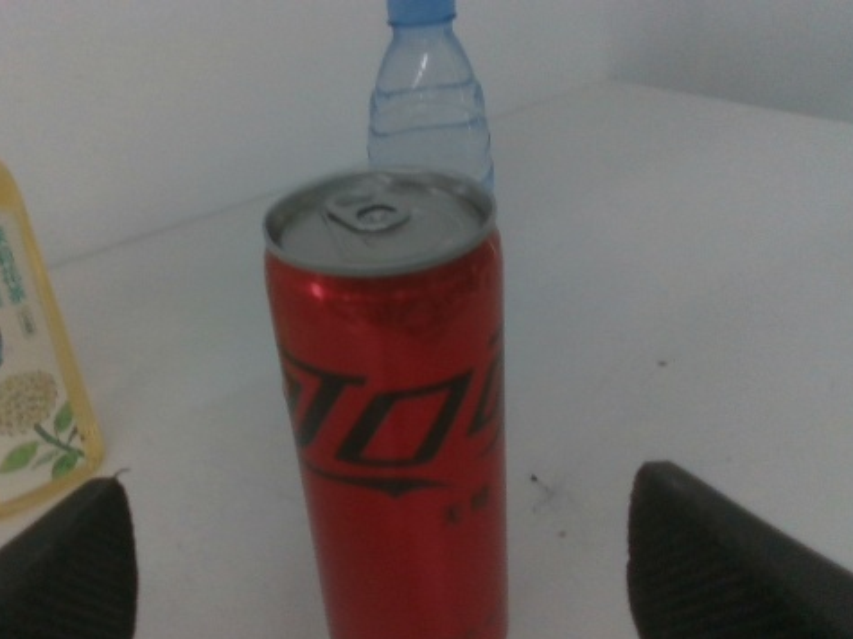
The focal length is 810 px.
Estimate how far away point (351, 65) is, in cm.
61.5
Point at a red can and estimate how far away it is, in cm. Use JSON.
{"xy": [381, 259], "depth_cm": 17.3}
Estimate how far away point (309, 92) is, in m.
0.60
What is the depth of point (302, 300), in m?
0.18
